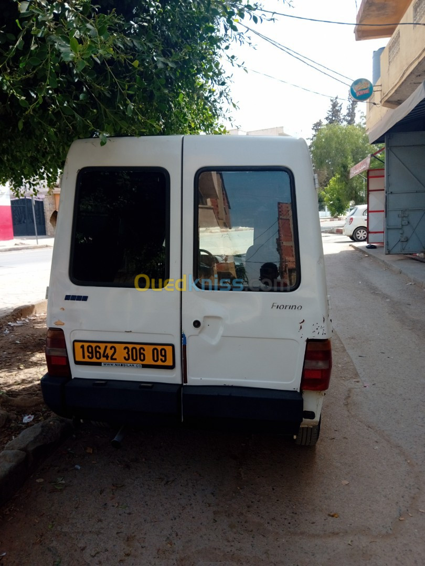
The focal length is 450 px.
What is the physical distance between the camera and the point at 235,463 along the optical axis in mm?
3396

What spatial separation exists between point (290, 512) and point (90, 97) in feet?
10.2

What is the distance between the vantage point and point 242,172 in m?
2.85

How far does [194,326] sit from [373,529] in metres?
1.60

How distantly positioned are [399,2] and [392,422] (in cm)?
1750

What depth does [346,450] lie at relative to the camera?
3.58 m

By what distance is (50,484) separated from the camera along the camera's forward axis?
10.3 feet

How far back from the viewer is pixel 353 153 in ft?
152

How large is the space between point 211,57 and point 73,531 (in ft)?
13.0

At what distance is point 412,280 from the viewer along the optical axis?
11203 millimetres

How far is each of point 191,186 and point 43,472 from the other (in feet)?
7.52

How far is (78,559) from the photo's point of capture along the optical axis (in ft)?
8.05

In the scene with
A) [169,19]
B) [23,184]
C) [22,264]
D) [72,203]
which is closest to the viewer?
[72,203]

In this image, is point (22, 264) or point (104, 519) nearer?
point (104, 519)

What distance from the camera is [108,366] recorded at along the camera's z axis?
10.1 feet

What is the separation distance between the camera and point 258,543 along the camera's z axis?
8.38 feet

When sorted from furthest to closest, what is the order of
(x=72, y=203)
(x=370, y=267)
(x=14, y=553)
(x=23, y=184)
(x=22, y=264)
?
(x=22, y=264)
(x=370, y=267)
(x=23, y=184)
(x=72, y=203)
(x=14, y=553)

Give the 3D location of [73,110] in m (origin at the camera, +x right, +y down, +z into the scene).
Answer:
(-0.92, -1.13, 2.99)

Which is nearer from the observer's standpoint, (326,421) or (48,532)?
(48,532)

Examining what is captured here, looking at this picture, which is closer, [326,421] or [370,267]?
[326,421]

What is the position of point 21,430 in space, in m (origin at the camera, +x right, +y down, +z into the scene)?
(-1.57, 1.22, 3.75)

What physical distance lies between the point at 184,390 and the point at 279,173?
4.93ft

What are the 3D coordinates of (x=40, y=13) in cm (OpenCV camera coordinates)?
(-97, -151, 256)
